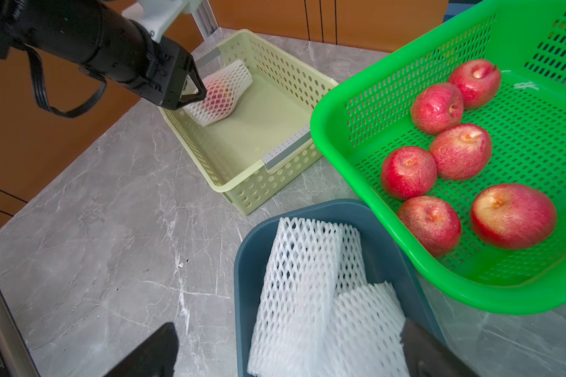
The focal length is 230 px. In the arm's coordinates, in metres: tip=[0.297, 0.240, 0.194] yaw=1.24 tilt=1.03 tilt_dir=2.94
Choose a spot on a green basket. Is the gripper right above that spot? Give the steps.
Green basket: at (555, 118)
Where the gripper would land: (319, 346)
Offset right in the picture ≈ 0.320 m
Offset up in the picture ≈ 0.248 m
Picture right, in the arm's axes = (cos(yaw), sin(yaw)) = (cos(1.24), sin(1.24)) = (0.325, 0.946)
Picture up, in the arm's axes = (-sin(yaw), cos(yaw)) = (-0.946, 0.325)
Move = offset right × picture right + offset up × picture up = 0.320 × (0.325, 0.946) + 0.248 × (-0.946, 0.325) = (-0.131, 0.383) m
New position = tip + move = (0.297, 0.240) + (-0.131, 0.383) = (0.166, 0.623) m
Length of the move = √((-0.131)² + 0.383²) = 0.405 m
Lined up (within 0.02 m)? 0.405 ≥ 0.02, so no
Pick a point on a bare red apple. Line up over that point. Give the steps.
Bare red apple: at (513, 212)
Where the gripper would land: (319, 346)
Offset right in the picture ≈ 0.181 m
Offset up in the picture ≈ 0.100 m
Picture right, in the arm's axes = (cos(yaw), sin(yaw)) = (cos(1.24), sin(1.24)) = (0.325, 0.946)
Picture up, in the arm's axes = (-sin(yaw), cos(yaw)) = (-0.946, 0.325)
Move = offset right × picture right + offset up × picture up = 0.181 × (0.325, 0.946) + 0.100 × (-0.946, 0.325) = (-0.036, 0.204) m
New position = tip + move = (0.297, 0.240) + (-0.036, 0.204) = (0.261, 0.444) m
Length of the move = √((-0.036)² + 0.204²) = 0.207 m
Lined up before the move (within 0.02 m)? 0.207 ≥ 0.02, so no
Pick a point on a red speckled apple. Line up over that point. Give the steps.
Red speckled apple: at (409, 175)
Where the gripper would land: (319, 346)
Offset right in the picture ≈ 0.108 m
Offset up in the picture ≈ 0.158 m
Picture right, in the arm's axes = (cos(yaw), sin(yaw)) = (cos(1.24), sin(1.24)) = (0.325, 0.946)
Picture up, in the arm's axes = (-sin(yaw), cos(yaw)) = (-0.946, 0.325)
Move = offset right × picture right + offset up × picture up = 0.108 × (0.325, 0.946) + 0.158 × (-0.946, 0.325) = (-0.114, 0.154) m
New position = tip + move = (0.297, 0.240) + (-0.114, 0.154) = (0.183, 0.394) m
Length of the move = √((-0.114)² + 0.154²) = 0.192 m
Lined up before the move (within 0.02 m)? 0.192 ≥ 0.02, so no
